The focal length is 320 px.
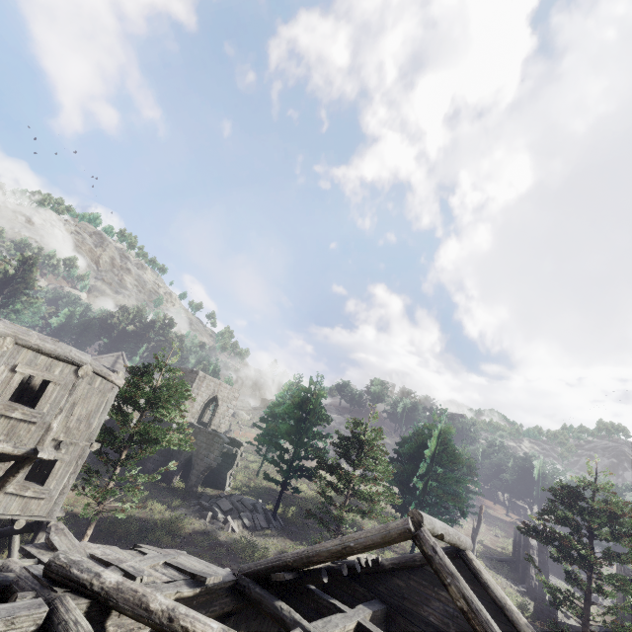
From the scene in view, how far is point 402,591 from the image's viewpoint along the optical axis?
418 inches

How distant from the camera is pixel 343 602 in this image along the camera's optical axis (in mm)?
11141

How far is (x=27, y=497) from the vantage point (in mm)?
11430

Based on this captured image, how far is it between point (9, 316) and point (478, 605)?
67722 millimetres

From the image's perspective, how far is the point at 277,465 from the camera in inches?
981

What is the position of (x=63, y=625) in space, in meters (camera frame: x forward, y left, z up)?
(4.98, 3.97, -4.88)

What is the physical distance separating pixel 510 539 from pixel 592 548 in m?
37.3

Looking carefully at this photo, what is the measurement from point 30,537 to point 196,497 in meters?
11.1

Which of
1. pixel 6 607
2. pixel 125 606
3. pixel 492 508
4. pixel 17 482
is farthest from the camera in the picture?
pixel 492 508

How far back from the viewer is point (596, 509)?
18109 mm

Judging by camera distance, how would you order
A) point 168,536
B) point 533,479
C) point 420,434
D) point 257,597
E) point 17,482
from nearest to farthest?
point 257,597 < point 17,482 < point 168,536 < point 420,434 < point 533,479

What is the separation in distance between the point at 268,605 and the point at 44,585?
4.94 m

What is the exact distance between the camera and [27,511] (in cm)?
1145

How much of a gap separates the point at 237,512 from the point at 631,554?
23179 millimetres

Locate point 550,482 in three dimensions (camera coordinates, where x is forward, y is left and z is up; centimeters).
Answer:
(5581, -4142, -2939)

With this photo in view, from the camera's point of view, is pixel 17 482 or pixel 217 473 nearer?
pixel 17 482

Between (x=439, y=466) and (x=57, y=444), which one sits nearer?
(x=57, y=444)

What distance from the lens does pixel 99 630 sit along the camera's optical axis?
5785 millimetres

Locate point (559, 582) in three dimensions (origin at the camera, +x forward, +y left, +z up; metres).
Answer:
(34.19, -26.34, -28.79)

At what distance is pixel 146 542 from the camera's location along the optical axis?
17250 millimetres

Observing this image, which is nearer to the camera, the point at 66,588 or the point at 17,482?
the point at 66,588

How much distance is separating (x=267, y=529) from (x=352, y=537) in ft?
57.6

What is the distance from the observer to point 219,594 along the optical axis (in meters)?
8.04
